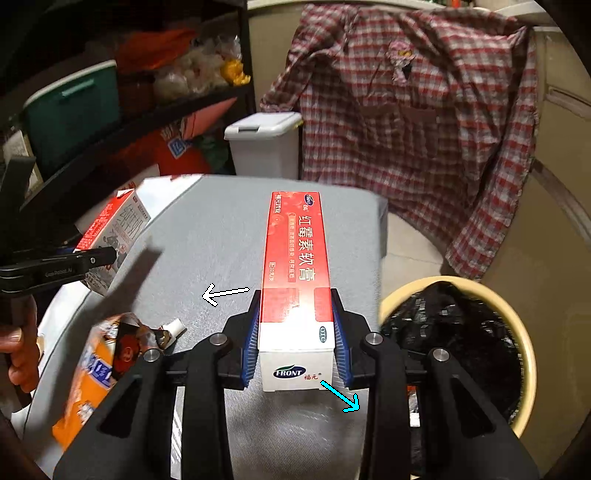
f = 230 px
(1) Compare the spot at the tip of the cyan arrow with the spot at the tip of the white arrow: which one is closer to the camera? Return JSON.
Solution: {"result": "spot at the tip of the cyan arrow"}
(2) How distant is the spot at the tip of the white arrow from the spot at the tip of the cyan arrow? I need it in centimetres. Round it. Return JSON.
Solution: {"result_cm": 19}
